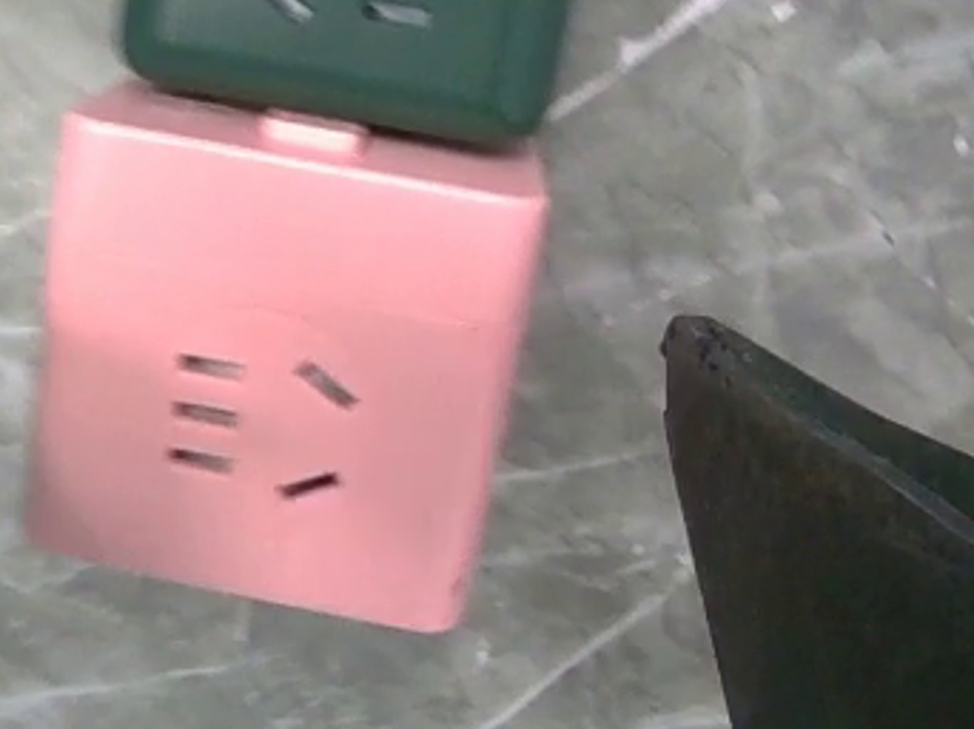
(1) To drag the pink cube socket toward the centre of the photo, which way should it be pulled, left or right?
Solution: right
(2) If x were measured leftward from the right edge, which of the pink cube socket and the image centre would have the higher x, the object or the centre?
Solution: the object
